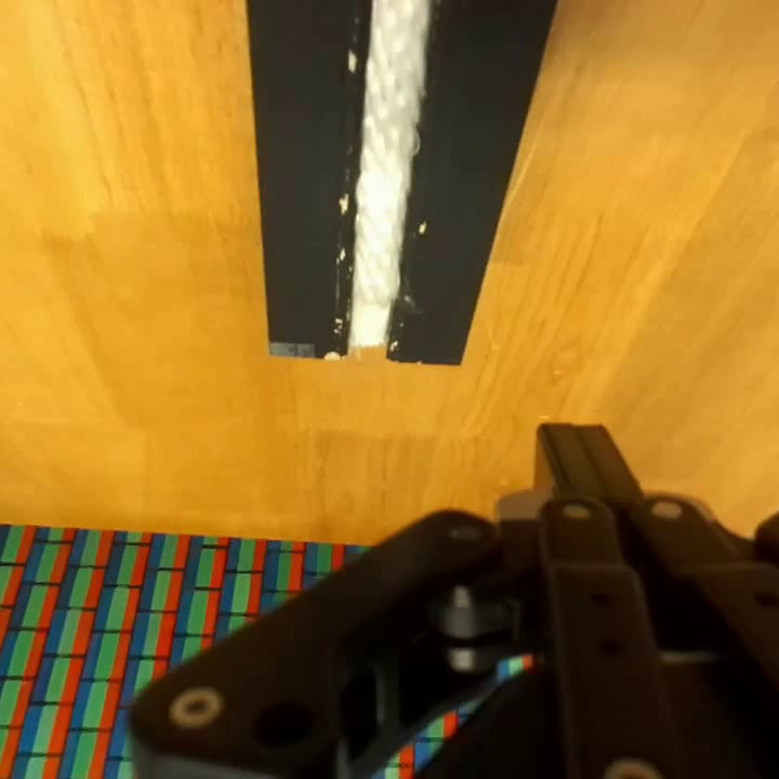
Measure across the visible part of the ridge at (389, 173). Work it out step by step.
True size ≈ 1.4 cm
Opposite edges: (359, 171), (412, 176)
Size in pixels = √((412 − 359)² + (176 − 171)²) = 53 px
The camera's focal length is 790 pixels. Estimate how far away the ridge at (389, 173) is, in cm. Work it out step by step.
Distance from the camera = focal length × true size ÷ size in pixels = 790 × 1.4 ÷ 53 = 20.9 cm
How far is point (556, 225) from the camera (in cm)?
30.5
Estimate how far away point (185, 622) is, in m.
0.791
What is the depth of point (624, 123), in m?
0.266
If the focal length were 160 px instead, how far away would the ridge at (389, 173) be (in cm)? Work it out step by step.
Distance from the camera = focal length × true size ÷ size in pixels = 160 × 1.4 ÷ 53 = 4.2 cm
